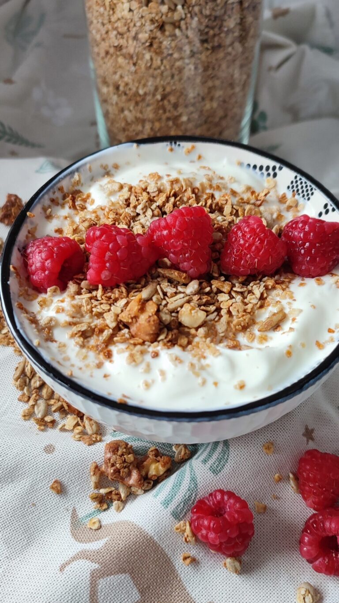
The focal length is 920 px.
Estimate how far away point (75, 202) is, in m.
0.341
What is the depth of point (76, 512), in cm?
31.3
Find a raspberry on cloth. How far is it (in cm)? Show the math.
Pixel: (223, 522)
Endpoints: (203, 498), (245, 550)
Apparent size = sqrt((245 - 203)^2 + (550 - 498)^2) = 67 px
True size ≈ 2.2 cm
Distance from the camera = focal length * true size / apparent size = 920 * 2.2 / 67 = 30.2 cm
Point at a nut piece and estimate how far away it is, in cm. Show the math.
Pixel: (122, 463)
Endpoints: (108, 442), (142, 490)
Apparent size = sqrt((142 - 108)^2 + (490 - 442)^2) = 59 px
True size ≈ 2.0 cm
Distance from the camera = focal length * true size / apparent size = 920 * 2.0 / 59 = 31.2 cm
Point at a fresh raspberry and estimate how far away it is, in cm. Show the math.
Pixel: (117, 255)
Endpoints: (90, 254), (158, 255)
Apparent size = sqrt((158 - 90)^2 + (255 - 254)^2) = 68 px
True size ≈ 2.2 cm
Distance from the camera = focal length * true size / apparent size = 920 * 2.2 / 68 = 29.8 cm
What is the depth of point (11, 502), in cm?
31.2
